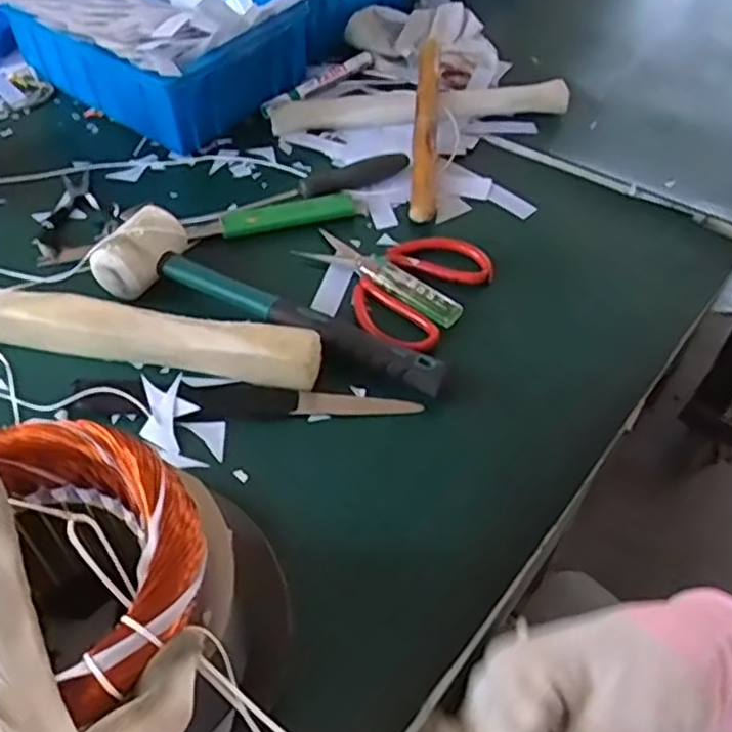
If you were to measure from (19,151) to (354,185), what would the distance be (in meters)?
0.332

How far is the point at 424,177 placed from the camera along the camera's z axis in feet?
2.029

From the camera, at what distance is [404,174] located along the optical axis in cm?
64.6

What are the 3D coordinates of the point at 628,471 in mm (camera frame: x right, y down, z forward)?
(482, 195, 1328)

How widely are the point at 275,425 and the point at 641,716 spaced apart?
11.72 inches

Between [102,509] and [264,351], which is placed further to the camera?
[264,351]

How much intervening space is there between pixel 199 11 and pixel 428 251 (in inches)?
11.35

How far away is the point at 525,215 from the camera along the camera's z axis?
632 millimetres

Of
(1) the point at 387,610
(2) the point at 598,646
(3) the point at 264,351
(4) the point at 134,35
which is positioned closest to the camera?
(2) the point at 598,646

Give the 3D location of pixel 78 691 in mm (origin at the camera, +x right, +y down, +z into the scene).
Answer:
(-97, 109, 231)

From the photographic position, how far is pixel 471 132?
70.3 centimetres

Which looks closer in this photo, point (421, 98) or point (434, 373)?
point (434, 373)

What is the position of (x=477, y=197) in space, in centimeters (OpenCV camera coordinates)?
(9.8, -15.0, 63.7)

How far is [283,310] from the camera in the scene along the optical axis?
1.695 feet

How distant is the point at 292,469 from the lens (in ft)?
1.501

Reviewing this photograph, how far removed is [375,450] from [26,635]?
0.986 ft

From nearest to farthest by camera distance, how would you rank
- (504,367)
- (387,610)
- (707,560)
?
(387,610) < (504,367) < (707,560)

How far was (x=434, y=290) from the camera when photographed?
54.8 cm

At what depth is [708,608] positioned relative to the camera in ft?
0.916

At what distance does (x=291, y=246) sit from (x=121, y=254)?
14.2 centimetres

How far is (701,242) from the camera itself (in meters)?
0.614

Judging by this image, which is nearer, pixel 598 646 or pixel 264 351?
pixel 598 646

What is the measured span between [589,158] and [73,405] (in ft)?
1.760
